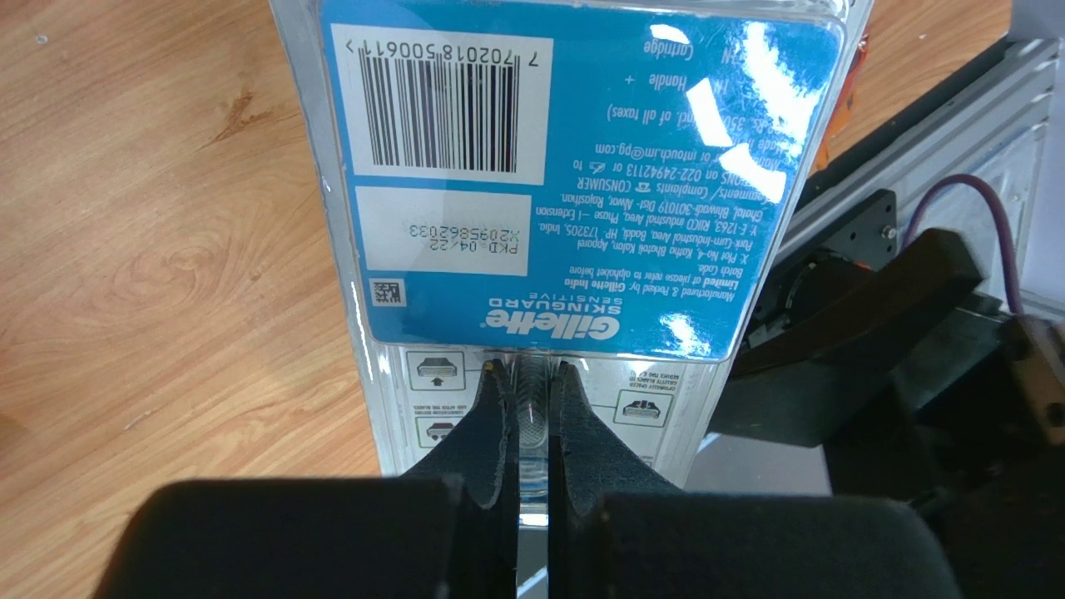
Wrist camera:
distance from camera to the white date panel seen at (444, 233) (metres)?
The depth is 0.103 metres.
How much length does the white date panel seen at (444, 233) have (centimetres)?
My estimate is 3.2 centimetres.
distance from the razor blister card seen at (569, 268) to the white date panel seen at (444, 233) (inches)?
Just about 1.0 inches.
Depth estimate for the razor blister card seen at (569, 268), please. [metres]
Somewhere near 0.108 metres.
